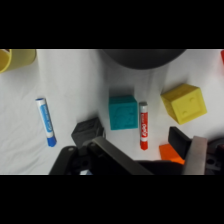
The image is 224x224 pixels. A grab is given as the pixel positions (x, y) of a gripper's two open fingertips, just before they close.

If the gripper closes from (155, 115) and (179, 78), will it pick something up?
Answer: No

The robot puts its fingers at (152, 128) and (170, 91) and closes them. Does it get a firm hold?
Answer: No

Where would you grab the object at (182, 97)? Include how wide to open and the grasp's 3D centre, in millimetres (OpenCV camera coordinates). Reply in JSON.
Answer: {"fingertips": [[173, 121], [194, 83]], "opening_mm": 90, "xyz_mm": [153, -22, 262]}

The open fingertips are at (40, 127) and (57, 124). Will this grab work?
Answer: Yes

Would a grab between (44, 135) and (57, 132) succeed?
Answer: Yes

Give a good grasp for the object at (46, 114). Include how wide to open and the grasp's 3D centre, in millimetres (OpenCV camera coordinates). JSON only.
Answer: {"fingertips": [[41, 123], [55, 122]], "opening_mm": 36, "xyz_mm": [-156, 24, 295]}

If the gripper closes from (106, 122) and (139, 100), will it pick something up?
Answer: Yes

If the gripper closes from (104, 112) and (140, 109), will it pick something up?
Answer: Yes

